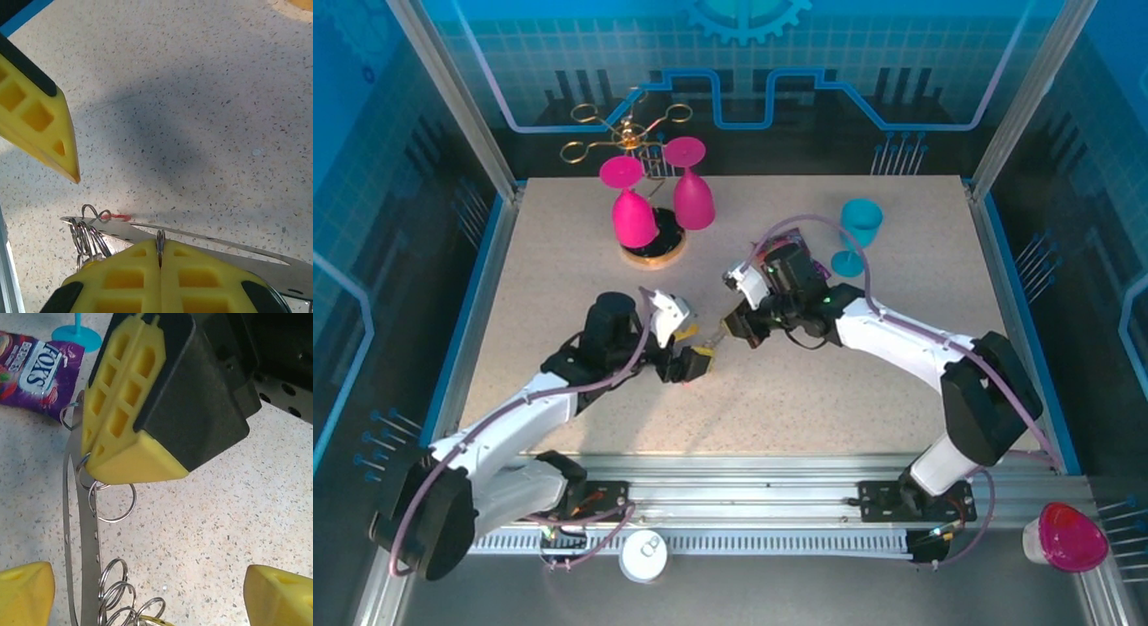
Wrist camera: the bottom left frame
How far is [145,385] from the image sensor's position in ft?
0.315

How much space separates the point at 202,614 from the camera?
9.31 inches

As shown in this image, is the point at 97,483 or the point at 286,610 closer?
the point at 286,610

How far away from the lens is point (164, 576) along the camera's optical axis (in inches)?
9.78

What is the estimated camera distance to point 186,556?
26.4cm

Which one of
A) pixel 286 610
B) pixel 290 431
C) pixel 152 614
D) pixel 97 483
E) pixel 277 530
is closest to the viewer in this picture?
pixel 286 610

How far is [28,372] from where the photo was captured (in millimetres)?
318

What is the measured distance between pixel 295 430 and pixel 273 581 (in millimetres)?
394

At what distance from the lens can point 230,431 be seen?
0.116 m

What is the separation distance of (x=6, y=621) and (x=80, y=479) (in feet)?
0.237

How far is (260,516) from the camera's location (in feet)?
1.025

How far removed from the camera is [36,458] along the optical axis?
0.290m

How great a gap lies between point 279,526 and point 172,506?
0.119m

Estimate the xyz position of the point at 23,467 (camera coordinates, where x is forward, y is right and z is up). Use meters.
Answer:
(0.280, -0.134, 0.002)

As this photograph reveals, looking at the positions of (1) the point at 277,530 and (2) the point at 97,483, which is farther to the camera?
(1) the point at 277,530

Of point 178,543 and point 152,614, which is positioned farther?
point 178,543

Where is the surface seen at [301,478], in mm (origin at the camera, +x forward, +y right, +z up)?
(363, 182, -12)

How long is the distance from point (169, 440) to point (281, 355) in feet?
0.162

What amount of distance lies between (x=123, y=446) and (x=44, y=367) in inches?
11.10

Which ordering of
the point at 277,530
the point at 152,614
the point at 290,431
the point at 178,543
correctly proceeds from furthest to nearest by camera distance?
the point at 290,431, the point at 277,530, the point at 178,543, the point at 152,614

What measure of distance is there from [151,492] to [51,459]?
110 millimetres

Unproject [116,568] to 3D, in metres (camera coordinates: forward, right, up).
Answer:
(0.242, -0.035, -0.086)

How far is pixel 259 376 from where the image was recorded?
115 mm
